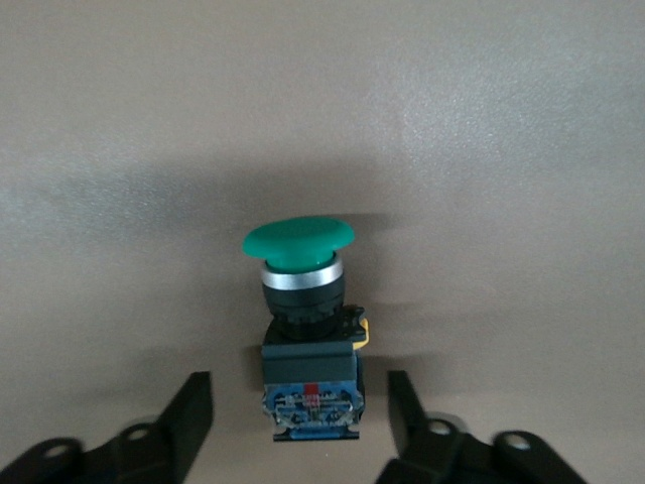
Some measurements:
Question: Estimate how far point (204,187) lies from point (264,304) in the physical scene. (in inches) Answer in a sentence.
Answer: Measured in 3D, the distance from point (264,304) to point (204,187) is 2.1 inches.

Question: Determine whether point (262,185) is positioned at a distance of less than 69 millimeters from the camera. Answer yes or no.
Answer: no

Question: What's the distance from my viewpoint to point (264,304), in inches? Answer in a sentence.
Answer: The camera sees point (264,304) at a depth of 6.3 inches.

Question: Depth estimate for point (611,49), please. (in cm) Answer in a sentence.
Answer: From the viewpoint of this photo, point (611,49) is 13.3 centimeters away.

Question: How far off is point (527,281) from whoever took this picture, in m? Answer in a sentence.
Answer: The range from the camera to point (527,281) is 0.151 meters.

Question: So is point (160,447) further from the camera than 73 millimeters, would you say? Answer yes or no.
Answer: yes

